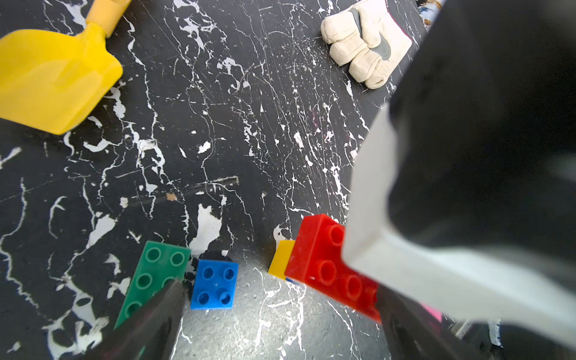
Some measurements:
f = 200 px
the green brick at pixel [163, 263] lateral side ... left
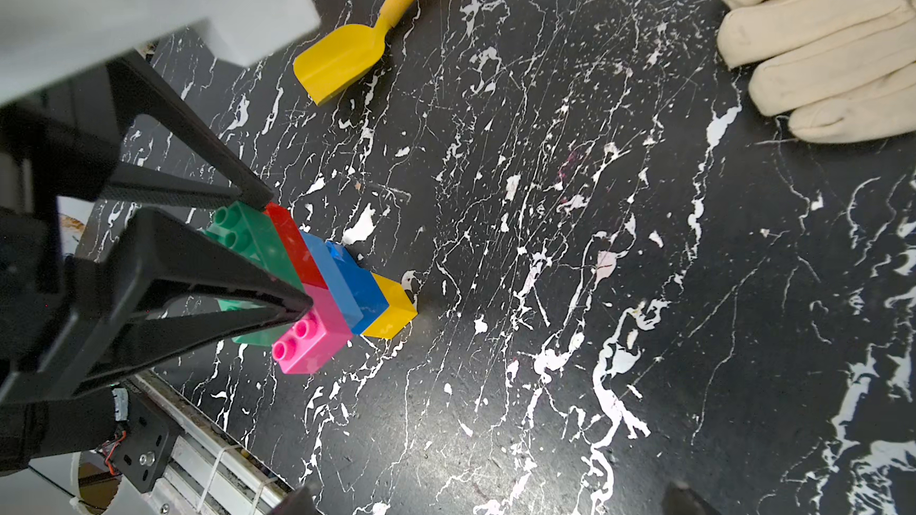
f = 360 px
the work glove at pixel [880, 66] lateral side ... right
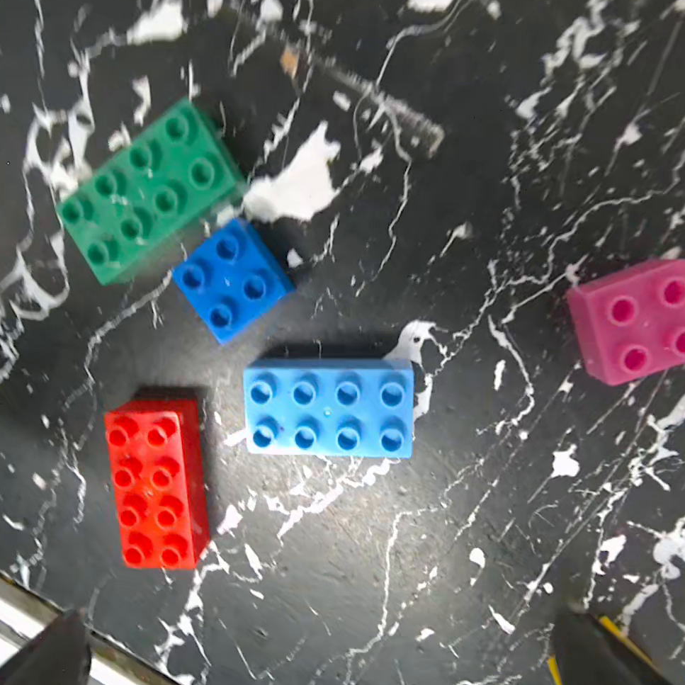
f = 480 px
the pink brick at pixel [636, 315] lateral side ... right
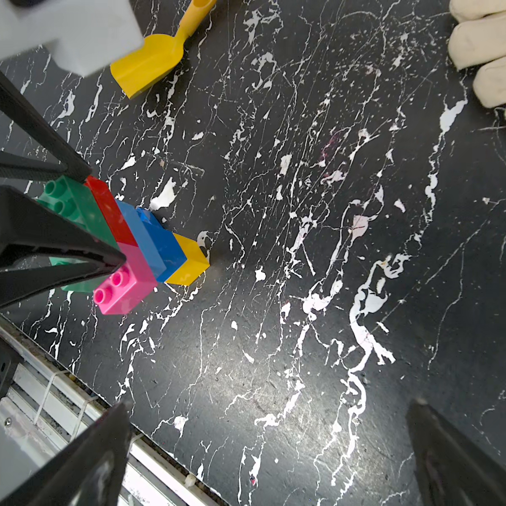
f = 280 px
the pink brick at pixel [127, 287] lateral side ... left
